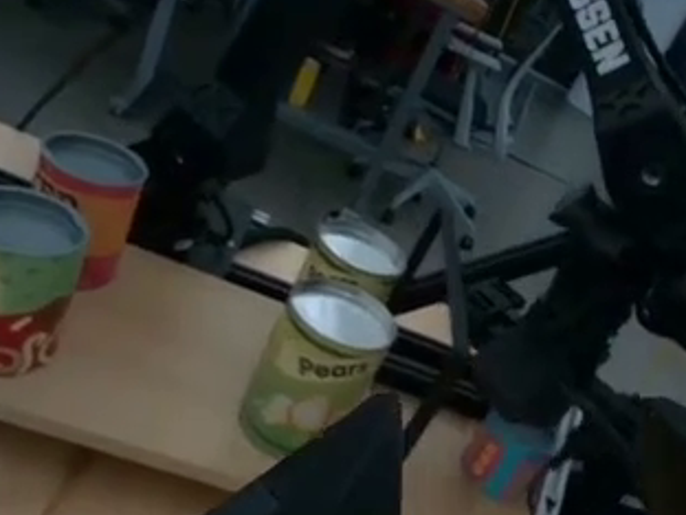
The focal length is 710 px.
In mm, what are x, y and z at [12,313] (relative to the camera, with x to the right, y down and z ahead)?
(-172, 31, 410)

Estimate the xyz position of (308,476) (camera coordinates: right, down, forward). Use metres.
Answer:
(-0.004, 0.023, 0.077)

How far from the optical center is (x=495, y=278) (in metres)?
0.57

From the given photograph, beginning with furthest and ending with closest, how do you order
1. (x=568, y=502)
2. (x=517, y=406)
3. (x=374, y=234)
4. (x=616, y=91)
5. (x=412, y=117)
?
(x=412, y=117), (x=568, y=502), (x=374, y=234), (x=517, y=406), (x=616, y=91)

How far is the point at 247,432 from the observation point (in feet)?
1.50

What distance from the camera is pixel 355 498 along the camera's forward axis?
7.4 cm

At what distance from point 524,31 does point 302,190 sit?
1726 mm

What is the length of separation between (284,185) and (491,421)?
2448 millimetres

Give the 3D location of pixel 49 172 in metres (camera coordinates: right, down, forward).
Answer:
(-0.177, -0.051, 0.480)

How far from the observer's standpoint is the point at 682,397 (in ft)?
9.34

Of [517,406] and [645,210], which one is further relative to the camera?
[517,406]

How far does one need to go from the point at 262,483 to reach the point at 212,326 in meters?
0.47

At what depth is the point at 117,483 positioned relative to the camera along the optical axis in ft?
1.48

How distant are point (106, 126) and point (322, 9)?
259.6cm

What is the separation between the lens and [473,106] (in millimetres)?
3224

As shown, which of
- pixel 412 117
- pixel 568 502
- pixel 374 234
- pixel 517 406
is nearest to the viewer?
pixel 517 406

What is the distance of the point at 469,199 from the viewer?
3.46 m

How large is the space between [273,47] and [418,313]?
0.34 meters

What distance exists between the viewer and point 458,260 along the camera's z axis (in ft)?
1.56

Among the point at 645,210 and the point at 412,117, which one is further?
the point at 412,117

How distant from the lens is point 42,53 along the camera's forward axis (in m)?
3.20

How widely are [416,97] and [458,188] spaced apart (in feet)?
2.15

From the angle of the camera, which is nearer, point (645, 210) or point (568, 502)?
point (645, 210)
